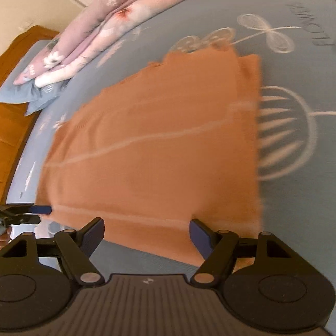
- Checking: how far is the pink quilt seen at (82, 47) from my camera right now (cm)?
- About 66.9 centimetres.
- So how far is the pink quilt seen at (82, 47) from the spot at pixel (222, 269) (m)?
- About 0.920 metres.
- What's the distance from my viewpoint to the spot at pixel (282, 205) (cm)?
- About 13.0 centimetres.
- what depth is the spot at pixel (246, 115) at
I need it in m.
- About 0.163 metres.
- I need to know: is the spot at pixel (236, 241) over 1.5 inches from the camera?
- Yes.
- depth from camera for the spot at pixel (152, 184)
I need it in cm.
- About 20.0 centimetres.
